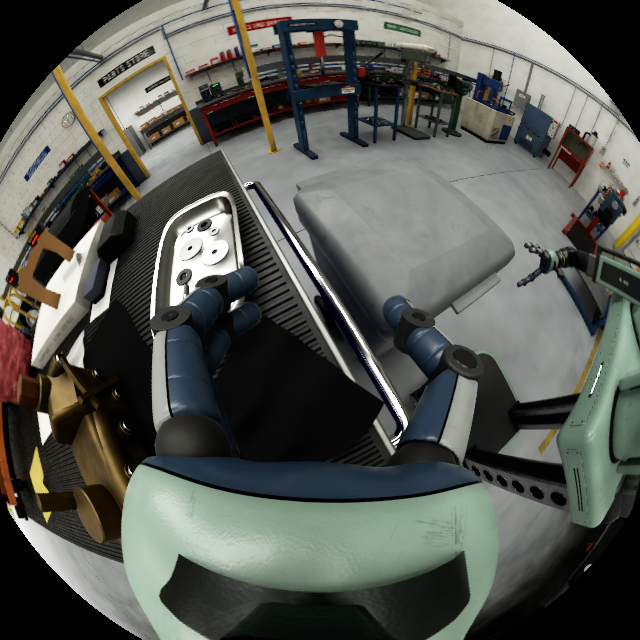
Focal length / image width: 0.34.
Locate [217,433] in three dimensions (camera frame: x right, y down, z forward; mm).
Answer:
(-23, 25, 40)

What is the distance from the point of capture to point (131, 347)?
22.7 centimetres

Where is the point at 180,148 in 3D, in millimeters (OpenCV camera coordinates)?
(-3241, -3985, 3279)

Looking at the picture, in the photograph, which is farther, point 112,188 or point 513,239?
point 112,188

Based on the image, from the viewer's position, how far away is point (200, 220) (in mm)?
299

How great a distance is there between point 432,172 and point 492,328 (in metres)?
1.170

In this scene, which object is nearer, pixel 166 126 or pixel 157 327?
pixel 157 327

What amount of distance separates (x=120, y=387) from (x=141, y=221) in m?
0.376

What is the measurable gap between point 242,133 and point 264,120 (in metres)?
1.685

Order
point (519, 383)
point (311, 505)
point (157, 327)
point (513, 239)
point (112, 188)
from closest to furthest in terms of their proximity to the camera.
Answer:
point (311, 505) < point (157, 327) < point (519, 383) < point (513, 239) < point (112, 188)

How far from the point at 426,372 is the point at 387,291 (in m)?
0.310

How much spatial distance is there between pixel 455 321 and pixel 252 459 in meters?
1.416

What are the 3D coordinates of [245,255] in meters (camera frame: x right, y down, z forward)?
(-0.094, -0.082, 0.260)

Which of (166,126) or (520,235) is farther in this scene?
(166,126)

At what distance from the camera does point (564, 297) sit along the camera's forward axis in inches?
45.85

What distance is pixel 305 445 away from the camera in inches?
6.54

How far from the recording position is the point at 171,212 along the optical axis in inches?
13.21

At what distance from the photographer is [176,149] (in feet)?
10.918

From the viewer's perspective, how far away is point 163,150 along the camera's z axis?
143.85 inches

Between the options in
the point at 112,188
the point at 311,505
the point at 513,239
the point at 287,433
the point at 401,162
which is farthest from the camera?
the point at 112,188

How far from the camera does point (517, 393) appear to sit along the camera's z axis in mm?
988

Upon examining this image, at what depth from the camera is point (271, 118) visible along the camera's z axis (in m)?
3.104

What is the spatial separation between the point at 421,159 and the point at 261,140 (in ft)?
7.802
